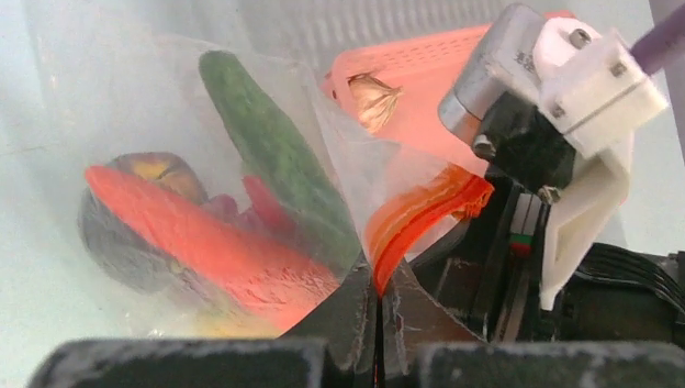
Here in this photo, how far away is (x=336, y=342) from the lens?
7.8cm

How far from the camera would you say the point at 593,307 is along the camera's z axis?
0.143 meters

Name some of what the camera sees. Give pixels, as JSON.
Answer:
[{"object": "red chili", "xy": [268, 204]}, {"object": "long green pod", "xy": [270, 147]}, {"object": "dark round fruit", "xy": [127, 230]}, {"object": "orange-red zipper", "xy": [418, 208]}]

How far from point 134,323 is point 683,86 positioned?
833 mm

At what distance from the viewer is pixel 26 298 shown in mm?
326

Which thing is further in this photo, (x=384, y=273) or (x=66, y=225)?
(x=66, y=225)

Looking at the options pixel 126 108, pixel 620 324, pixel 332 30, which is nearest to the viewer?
pixel 620 324

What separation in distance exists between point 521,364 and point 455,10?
535 mm

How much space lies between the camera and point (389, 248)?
4.32 inches

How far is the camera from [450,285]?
5.60 inches

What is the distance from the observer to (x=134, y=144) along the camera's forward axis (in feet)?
1.178

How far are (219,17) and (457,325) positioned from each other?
38.0 centimetres

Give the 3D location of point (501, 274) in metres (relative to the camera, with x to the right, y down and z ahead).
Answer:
(0.049, 0.024, 0.140)

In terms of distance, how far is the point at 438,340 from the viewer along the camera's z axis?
78 mm

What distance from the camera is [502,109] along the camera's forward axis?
0.351 ft

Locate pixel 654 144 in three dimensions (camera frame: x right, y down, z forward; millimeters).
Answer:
(451, -72, 640)

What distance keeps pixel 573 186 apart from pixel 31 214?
0.344m

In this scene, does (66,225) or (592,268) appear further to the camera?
(66,225)
